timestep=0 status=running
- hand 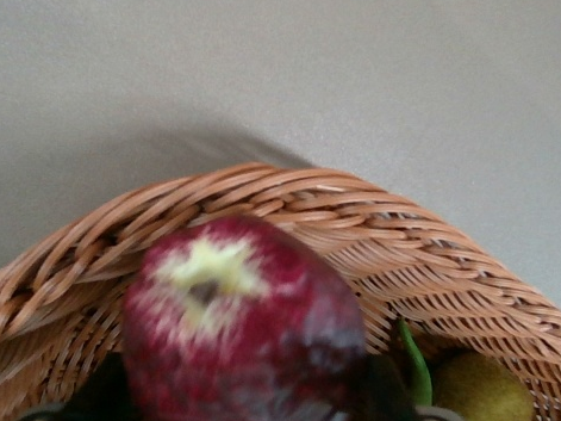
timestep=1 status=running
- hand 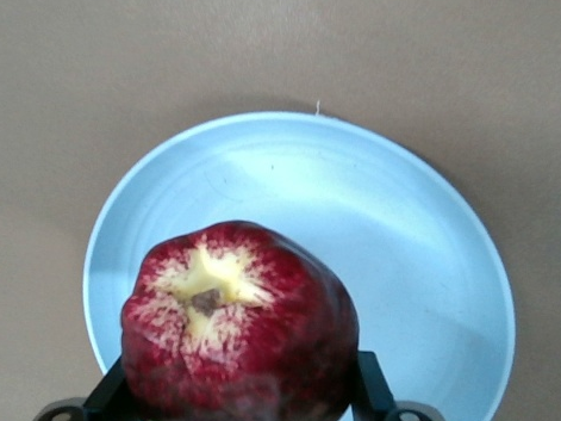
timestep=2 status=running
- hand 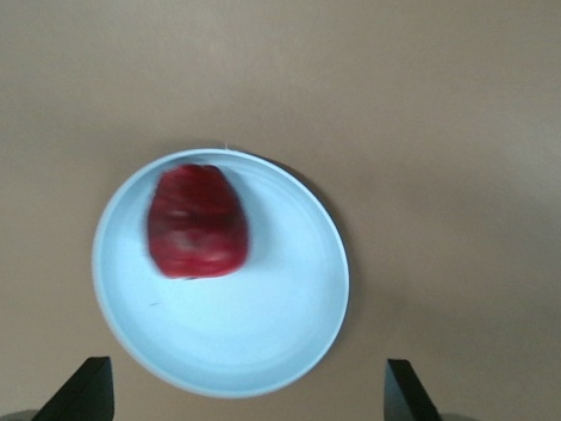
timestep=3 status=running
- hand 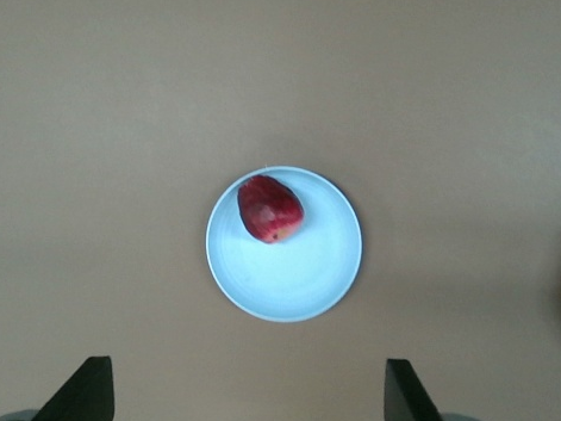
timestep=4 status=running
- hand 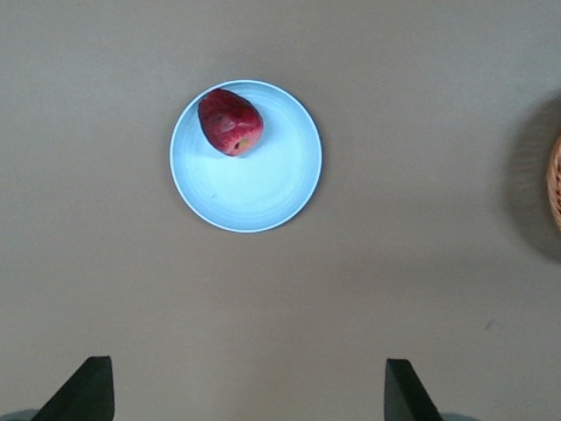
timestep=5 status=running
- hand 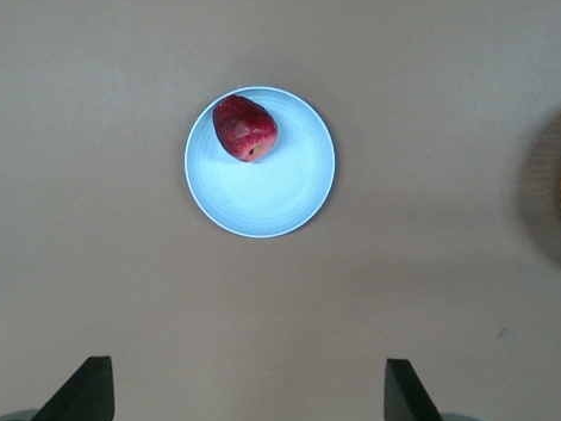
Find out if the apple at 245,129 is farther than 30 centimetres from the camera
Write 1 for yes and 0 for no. 1
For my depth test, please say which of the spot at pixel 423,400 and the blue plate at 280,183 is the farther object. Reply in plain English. Of the spot at pixel 423,400 and the blue plate at 280,183, the one with the larger depth is the blue plate at 280,183.
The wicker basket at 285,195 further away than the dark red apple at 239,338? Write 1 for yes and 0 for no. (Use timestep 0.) 1
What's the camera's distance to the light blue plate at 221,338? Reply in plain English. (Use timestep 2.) The camera is separated from the light blue plate at 221,338 by 37.6 centimetres.
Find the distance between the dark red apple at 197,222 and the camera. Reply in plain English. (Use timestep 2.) The dark red apple at 197,222 has a depth from the camera of 27.9 centimetres.
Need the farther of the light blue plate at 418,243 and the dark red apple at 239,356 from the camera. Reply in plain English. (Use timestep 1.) Between the light blue plate at 418,243 and the dark red apple at 239,356, the one lying at greater depth is the light blue plate.
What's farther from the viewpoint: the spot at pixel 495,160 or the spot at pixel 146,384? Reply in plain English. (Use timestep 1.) When the spot at pixel 495,160 and the spot at pixel 146,384 are compared by camera distance, the farther is the spot at pixel 495,160.
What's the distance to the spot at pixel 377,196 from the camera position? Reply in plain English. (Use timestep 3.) The spot at pixel 377,196 has a depth from the camera of 59.3 centimetres.
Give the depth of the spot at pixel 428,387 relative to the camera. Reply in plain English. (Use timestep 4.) The depth of the spot at pixel 428,387 is 68.0 centimetres.
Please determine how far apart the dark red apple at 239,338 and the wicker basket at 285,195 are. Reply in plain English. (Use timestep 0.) The distance of the dark red apple at 239,338 from the wicker basket at 285,195 is about 4.4 centimetres.
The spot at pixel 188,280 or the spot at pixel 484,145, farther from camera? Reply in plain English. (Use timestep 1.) Of the pair the spot at pixel 188,280 and the spot at pixel 484,145, the one farther out is the spot at pixel 484,145.
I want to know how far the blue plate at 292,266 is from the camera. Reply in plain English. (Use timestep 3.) The blue plate at 292,266 lies at roughly 60.4 centimetres from the camera.
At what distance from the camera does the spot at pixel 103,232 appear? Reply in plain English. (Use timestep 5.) The z-distance from the camera to the spot at pixel 103,232 is 64.7 centimetres.
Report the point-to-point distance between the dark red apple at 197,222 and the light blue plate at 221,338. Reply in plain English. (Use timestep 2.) The 3D distance between the dark red apple at 197,222 and the light blue plate at 221,338 comes to 13.7 centimetres.
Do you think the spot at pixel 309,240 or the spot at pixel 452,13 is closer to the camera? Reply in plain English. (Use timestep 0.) Of the spot at pixel 309,240 and the spot at pixel 452,13, the shallower in depth is the spot at pixel 309,240.
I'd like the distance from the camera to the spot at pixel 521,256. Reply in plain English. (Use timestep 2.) The picture puts the spot at pixel 521,256 at a depth of 33.7 centimetres.
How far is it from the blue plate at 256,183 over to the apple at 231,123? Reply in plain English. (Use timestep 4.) The blue plate at 256,183 and the apple at 231,123 sit about 11.2 centimetres from each other.
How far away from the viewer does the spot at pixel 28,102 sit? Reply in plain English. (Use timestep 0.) The camera is separated from the spot at pixel 28,102 by 17.0 centimetres.
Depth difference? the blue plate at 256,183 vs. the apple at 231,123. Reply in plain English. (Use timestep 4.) The extra depth of the blue plate at 256,183 over the apple at 231,123 is 8.8 centimetres.
